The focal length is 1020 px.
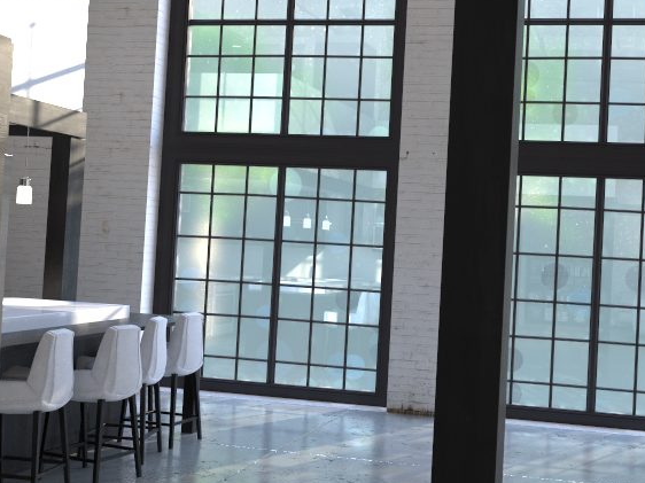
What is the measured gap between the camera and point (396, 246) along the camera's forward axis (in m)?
9.18

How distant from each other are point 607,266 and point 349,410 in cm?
264

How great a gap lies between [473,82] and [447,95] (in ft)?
21.9

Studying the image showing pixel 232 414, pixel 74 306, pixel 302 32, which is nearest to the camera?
pixel 74 306

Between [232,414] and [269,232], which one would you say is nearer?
[232,414]

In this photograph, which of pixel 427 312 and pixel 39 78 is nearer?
pixel 39 78

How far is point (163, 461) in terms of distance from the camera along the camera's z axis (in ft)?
22.4

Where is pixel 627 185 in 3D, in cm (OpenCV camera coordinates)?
(271, -50, 889)

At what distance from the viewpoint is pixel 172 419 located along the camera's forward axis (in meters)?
7.26

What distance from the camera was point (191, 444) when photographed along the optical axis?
7414 mm

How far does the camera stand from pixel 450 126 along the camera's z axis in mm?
2515

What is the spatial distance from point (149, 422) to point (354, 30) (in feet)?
14.2

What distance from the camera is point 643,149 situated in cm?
880

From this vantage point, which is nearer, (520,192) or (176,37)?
(520,192)

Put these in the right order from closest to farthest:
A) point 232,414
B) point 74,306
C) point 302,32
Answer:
point 74,306 < point 232,414 < point 302,32

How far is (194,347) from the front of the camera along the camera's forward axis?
7398 millimetres

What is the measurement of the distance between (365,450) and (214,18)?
477 cm

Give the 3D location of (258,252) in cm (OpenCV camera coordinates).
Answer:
(-61, 11, 991)

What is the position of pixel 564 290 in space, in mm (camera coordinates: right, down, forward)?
(2170, 444, 9045)

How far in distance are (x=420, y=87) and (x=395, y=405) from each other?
2873 millimetres

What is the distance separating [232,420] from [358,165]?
2.67m

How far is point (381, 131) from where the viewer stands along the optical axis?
9568 millimetres

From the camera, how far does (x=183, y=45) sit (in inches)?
398
